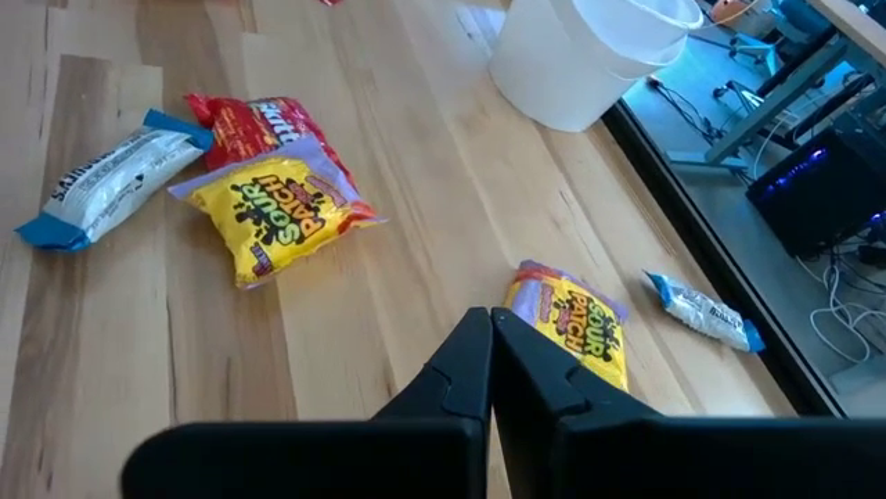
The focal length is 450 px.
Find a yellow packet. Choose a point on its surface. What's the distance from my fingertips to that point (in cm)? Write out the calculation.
Where the fingertips would meet: at (495, 326), depth ≈ 10.9 cm
Yellow packet: at (571, 322), depth ≈ 24.3 cm
Ahead = object depth − fingertip depth = 24.3 − 10.9 = 13.4 cm
Right of the fingertips ≈ 5.4 cm
Down from the fingertips ≈ 2.0 cm
Total distance = √(ahead² + right² + down²) = √(13.4² + 5.4² + 2.0²) = 14.6 cm
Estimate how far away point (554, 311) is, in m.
0.243
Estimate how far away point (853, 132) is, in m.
2.174
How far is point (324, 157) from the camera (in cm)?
23.9
